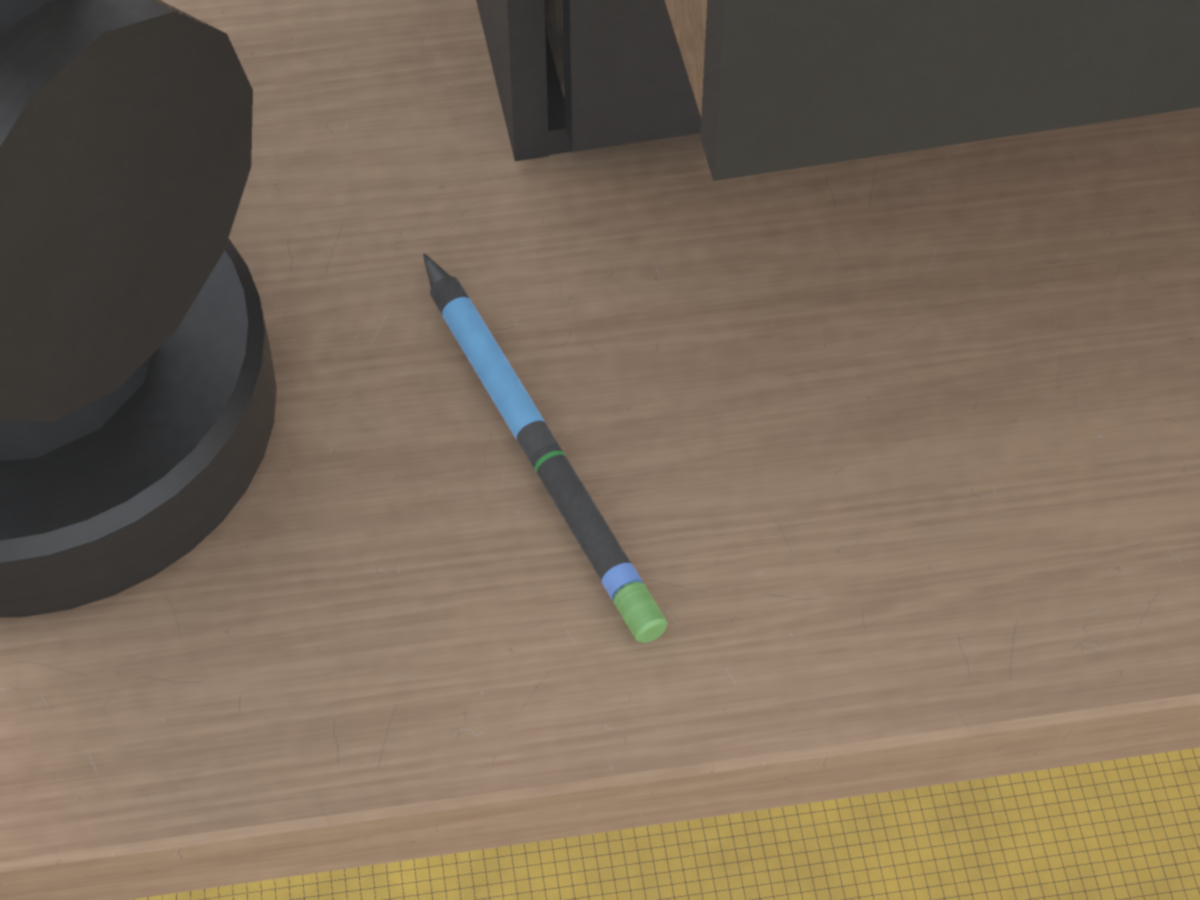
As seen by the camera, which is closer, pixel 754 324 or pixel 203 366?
pixel 203 366

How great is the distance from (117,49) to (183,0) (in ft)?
0.83

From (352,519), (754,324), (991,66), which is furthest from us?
(754,324)

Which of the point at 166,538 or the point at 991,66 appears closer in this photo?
the point at 991,66

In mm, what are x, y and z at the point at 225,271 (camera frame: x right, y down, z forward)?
(-104, -50, 610)

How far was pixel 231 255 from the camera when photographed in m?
0.61

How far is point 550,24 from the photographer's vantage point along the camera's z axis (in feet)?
2.25

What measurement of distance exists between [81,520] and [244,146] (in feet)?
0.34

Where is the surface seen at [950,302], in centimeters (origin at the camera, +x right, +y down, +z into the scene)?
(10.4, -4.4, 64.8)

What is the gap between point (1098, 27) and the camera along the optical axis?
42.9cm

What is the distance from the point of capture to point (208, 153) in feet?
1.74

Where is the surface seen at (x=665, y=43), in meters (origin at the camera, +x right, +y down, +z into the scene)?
(0.019, -0.118, 0.636)

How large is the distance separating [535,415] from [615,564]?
2.14 inches

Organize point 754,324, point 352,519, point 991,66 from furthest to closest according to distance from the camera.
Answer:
1. point 754,324
2. point 352,519
3. point 991,66

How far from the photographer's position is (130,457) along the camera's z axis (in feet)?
1.88

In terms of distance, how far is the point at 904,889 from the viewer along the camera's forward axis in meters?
1.35

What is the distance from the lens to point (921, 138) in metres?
0.45

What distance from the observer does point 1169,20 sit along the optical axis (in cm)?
43.1

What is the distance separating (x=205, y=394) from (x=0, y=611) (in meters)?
0.08

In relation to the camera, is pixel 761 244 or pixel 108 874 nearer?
pixel 108 874

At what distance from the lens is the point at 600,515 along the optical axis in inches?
23.42

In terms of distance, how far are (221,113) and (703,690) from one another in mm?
191

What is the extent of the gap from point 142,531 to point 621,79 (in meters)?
0.20
